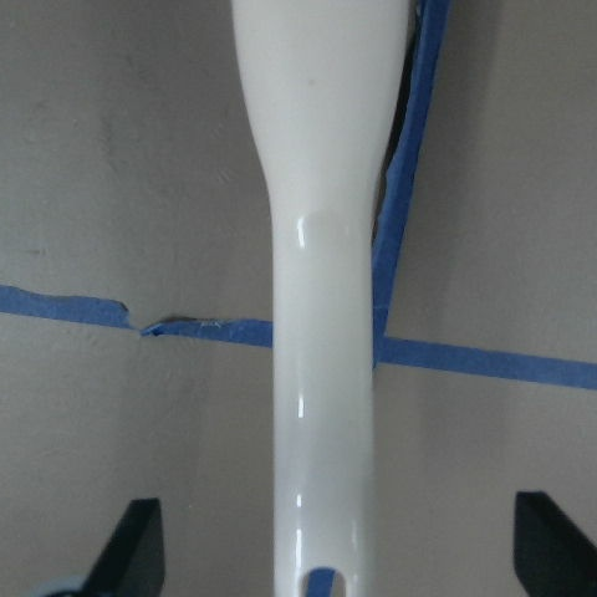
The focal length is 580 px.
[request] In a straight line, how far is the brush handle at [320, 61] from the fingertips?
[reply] About 0.115 m
